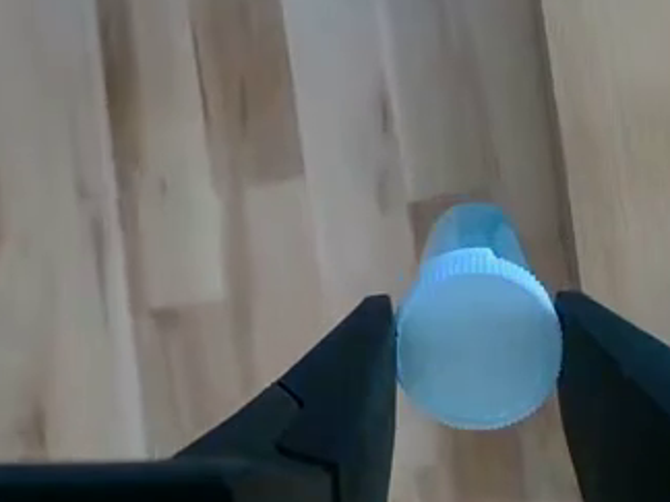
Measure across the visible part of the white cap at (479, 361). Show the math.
Actual size ≈ 2.7 cm
Edge pixels: (479, 248), (479, 428)
Size in the image = 428 − 248 = 180 px
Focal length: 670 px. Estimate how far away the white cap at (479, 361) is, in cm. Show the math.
Depth = focal length × actual size ÷ size in the image = 670 × 2.7 ÷ 180 = 10.1 cm
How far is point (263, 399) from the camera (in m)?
0.070
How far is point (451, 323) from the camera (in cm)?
9.8
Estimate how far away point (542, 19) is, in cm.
27.6
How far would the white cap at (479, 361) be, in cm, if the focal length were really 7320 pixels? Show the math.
Depth = focal length × actual size ÷ size in the image = 7320 × 2.7 ÷ 180 = 109.8 cm
